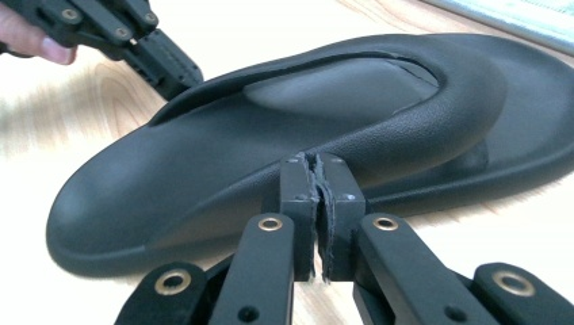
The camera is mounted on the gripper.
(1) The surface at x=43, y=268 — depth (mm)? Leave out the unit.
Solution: 176
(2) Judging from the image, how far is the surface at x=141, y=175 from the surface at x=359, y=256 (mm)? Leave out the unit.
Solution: 138
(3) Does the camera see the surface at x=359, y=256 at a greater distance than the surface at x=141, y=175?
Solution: no
